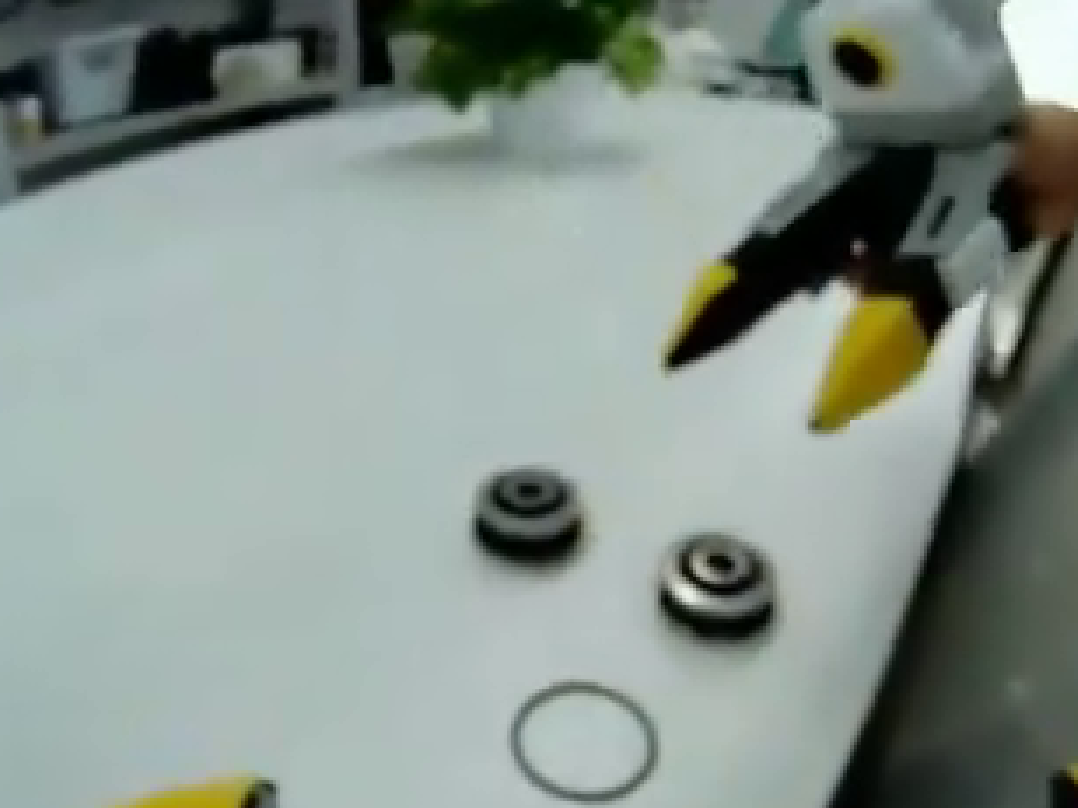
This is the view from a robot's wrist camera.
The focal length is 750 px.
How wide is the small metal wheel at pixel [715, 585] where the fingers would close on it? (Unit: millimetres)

I'd estimate 41 millimetres.

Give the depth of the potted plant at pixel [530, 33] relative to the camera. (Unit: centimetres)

78.7 centimetres, roughly.

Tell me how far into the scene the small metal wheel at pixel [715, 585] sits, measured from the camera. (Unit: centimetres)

Somewhere near 25.4 centimetres.

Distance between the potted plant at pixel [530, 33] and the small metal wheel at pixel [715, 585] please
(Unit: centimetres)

Best guess: 77.5 centimetres.

